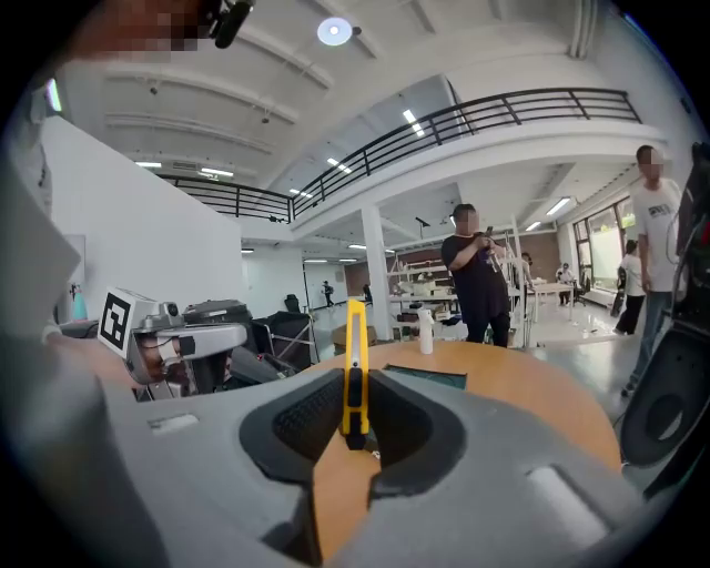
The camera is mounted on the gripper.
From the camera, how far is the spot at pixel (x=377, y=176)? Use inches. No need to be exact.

Approximately 92 inches.

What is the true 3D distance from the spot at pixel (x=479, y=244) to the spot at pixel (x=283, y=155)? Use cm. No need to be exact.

approx 571 centimeters

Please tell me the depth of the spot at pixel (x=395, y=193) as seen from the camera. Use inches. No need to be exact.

It's 91 inches away.

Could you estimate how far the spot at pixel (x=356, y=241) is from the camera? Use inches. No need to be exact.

Somewhere near 202 inches.

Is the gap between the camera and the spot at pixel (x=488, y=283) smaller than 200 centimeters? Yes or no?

Yes.

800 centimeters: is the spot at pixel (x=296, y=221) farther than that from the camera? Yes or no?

No.

